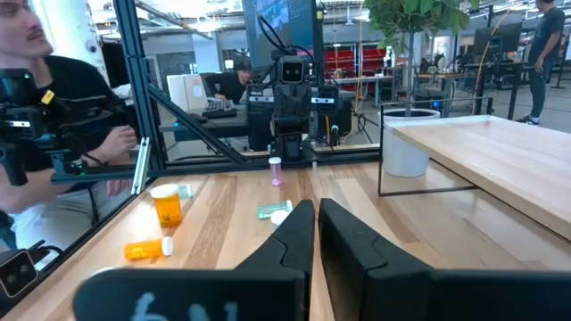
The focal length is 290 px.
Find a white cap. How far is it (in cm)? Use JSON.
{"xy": [163, 191], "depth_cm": 49.8}
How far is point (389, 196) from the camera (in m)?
0.571
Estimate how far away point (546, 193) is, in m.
0.227
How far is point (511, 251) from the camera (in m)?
0.388
